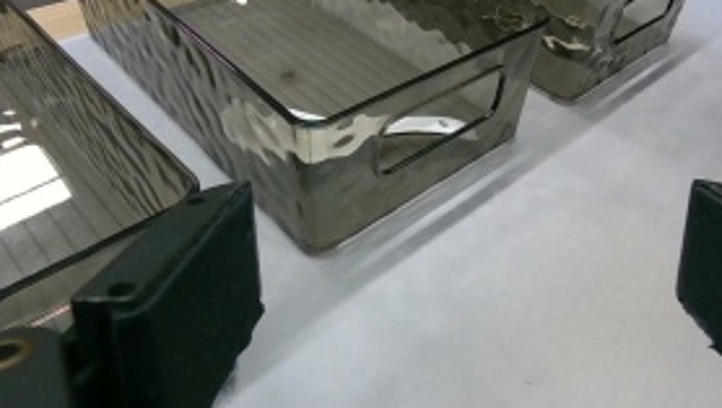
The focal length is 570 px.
As the crow flies, the surface at (299,204) to the surface at (172,406) is 168mm.
As the crow flies, the surface at (632,235) to the surface at (159,123) is 260mm.
As the crow flies, the surface at (510,224) to the surface at (471,32) is 117mm.
Judging by eye, the surface at (159,123) is 325mm from the camera.
The nearer to the camera, of the surface at (299,204) and the surface at (471,32), is the surface at (299,204).
The depth of the surface at (510,224) is 275mm.
Along the camera's viewing axis, the surface at (632,235) is 271mm out.
The range from the camera to the surface at (172,406) is 74mm.
